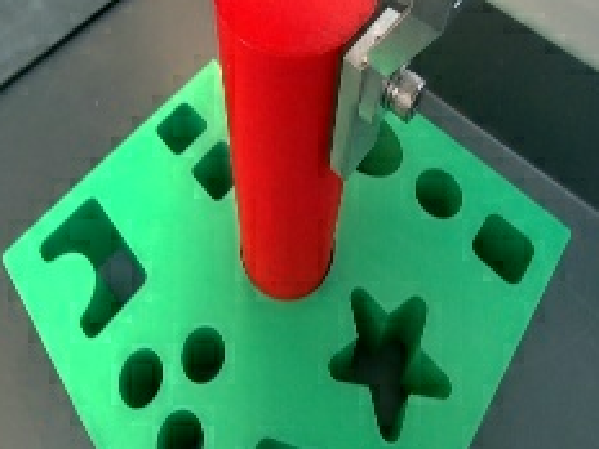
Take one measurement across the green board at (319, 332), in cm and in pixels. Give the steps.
Physical span ≈ 24.6 cm
Edge pixels: (58, 205), (483, 412)
Span in pixels = √((483 - 58)² + (412 - 205)²) = 473 px
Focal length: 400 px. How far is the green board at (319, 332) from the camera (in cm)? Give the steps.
Depth = focal length · physical span / span in pixels = 400 · 24.6 / 473 = 20.8 cm
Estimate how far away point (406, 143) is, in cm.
25.2
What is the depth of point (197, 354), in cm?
21.9
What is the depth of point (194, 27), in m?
0.396
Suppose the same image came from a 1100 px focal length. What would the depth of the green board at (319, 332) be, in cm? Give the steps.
Depth = focal length · physical span / span in pixels = 1100 · 24.6 / 473 = 57.2 cm
